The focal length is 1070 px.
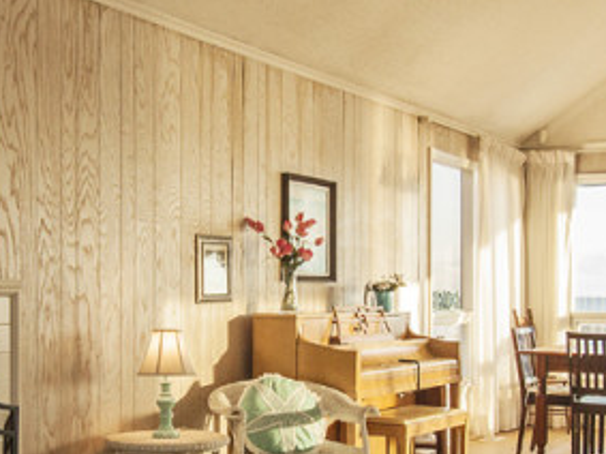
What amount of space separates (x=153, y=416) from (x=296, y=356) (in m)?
0.89

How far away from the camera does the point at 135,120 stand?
4804mm

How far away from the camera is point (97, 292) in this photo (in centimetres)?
454

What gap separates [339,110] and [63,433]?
2903 millimetres

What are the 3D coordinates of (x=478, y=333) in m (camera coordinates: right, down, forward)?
(1.35, 0.83, 8.31)

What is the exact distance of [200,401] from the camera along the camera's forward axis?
519 cm

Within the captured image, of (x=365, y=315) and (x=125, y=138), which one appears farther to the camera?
(x=365, y=315)

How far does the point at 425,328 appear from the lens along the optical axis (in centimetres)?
731

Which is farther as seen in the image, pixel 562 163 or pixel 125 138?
pixel 562 163

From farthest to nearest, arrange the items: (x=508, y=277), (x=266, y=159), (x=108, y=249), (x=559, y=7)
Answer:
1. (x=508, y=277)
2. (x=559, y=7)
3. (x=266, y=159)
4. (x=108, y=249)

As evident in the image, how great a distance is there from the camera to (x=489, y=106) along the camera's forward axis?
26.2 ft

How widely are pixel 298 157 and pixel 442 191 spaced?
256 cm

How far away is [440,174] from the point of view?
8333 mm

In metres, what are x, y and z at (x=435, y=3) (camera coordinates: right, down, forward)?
(0.72, -1.22, 6.03)

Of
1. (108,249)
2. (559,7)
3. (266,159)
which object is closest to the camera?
(108,249)

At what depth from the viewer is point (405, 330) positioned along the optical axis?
22.4ft

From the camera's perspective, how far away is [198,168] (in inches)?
205

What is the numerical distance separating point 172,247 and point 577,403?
3.27m

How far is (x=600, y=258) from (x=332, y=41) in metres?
4.62

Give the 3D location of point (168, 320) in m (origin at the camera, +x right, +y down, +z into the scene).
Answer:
(-0.63, 0.44, 4.94)

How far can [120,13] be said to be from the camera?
15.6 ft

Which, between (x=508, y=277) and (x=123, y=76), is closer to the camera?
(x=123, y=76)

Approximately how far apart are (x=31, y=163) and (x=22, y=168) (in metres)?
0.05
